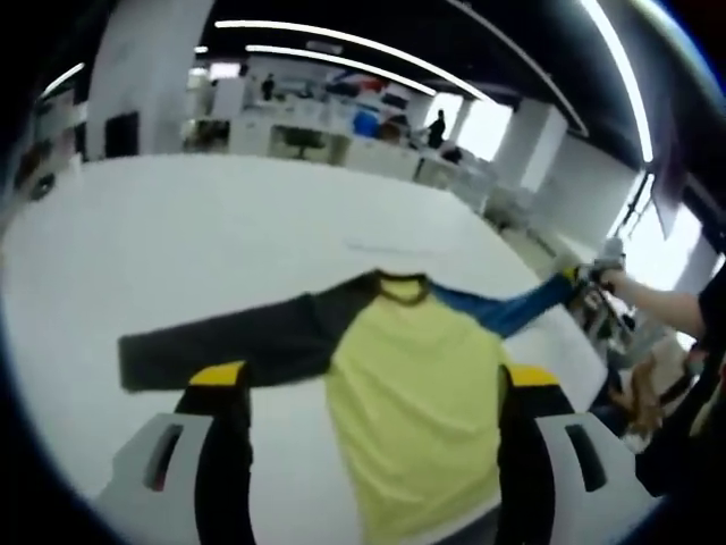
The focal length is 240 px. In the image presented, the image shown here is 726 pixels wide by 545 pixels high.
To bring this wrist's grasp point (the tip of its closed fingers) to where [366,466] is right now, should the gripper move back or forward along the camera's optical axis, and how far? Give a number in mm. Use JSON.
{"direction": "forward", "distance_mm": 78}

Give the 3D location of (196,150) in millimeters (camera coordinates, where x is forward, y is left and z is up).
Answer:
(2454, 2483, 1622)

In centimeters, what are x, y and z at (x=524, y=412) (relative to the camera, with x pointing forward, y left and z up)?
(6.3, -5.6, -5.4)

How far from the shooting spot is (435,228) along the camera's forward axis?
2.579 feet

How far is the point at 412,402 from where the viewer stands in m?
0.287

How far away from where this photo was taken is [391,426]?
0.829ft

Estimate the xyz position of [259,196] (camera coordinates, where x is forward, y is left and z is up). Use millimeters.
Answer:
(604, 316, 190)

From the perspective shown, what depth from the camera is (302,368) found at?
0.929 feet

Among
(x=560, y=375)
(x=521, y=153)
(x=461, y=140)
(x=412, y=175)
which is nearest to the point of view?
(x=560, y=375)

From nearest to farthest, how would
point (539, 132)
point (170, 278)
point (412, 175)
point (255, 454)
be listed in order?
point (255, 454)
point (170, 278)
point (412, 175)
point (539, 132)

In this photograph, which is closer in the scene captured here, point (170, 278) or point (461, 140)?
point (170, 278)

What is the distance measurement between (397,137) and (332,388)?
100.48 inches

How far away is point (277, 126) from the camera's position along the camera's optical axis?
2.199m

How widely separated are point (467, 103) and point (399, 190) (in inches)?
245.16

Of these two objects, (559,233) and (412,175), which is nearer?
(412,175)

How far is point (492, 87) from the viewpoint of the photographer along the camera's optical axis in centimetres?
380.6

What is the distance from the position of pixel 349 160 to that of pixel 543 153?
3.597 m

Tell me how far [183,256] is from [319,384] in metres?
0.343

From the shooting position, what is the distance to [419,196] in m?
1.017

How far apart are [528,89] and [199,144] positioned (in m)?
5.838

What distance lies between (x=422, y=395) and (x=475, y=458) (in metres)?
0.129

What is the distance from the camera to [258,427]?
205 mm

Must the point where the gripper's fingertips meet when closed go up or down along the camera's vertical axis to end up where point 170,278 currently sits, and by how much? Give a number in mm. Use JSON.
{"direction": "up", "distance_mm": 27}

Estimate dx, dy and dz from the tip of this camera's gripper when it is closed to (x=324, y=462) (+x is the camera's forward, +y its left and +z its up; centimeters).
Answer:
(7.3, 5.0, -16.9)

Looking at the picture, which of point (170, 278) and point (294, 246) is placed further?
point (294, 246)

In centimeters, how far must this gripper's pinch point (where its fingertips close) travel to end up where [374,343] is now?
23.8

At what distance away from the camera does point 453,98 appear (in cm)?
533.9
